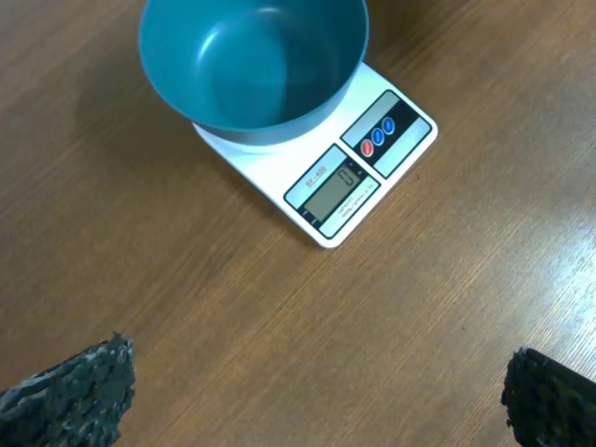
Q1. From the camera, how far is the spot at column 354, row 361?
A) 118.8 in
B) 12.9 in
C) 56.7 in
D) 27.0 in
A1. B

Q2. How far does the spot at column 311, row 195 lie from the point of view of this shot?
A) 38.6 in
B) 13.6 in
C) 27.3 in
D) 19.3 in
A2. B

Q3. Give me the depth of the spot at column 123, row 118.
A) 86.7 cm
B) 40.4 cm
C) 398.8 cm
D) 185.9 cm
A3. B

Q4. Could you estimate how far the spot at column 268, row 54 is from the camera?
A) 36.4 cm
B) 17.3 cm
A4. A

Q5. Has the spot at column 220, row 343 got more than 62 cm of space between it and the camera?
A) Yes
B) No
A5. B

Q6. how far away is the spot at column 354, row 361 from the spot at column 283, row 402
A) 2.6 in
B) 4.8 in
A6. A

